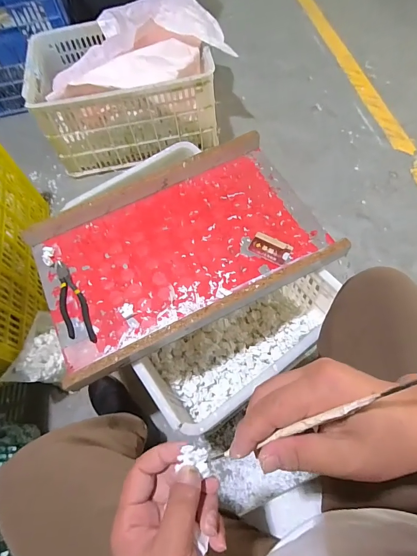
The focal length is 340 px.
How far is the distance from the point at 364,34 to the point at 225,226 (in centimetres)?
148.2

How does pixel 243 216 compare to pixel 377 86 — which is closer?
pixel 243 216

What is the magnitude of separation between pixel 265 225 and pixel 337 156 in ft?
2.269

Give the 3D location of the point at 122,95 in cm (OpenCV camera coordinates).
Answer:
(-26.1, -55.3, 101.9)

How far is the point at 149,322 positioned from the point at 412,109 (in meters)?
1.349

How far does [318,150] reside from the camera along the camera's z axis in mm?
1268

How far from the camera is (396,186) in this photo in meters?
1.152

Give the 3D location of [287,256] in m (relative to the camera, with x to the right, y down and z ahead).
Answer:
(0.166, -0.045, 0.708)

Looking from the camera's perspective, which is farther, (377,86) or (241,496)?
(377,86)

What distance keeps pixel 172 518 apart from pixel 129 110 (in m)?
1.123

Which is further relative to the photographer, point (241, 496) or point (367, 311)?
point (241, 496)

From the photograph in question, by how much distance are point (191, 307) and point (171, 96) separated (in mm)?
734

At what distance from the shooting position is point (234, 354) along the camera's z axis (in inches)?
32.55

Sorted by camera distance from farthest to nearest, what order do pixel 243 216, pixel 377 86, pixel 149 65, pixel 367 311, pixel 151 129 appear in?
pixel 377 86, pixel 151 129, pixel 149 65, pixel 243 216, pixel 367 311

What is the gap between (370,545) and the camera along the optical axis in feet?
0.948

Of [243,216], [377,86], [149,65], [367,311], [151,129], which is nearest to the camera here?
[367,311]

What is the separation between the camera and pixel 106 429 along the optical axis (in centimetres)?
60.1

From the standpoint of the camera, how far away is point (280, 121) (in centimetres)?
134.0

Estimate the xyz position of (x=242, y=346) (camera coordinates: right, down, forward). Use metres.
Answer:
(0.087, 0.174, 0.854)

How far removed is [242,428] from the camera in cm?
23.0

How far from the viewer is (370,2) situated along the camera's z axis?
59.98 inches

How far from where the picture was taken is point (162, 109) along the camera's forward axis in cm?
108.9

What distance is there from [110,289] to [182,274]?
15.6cm
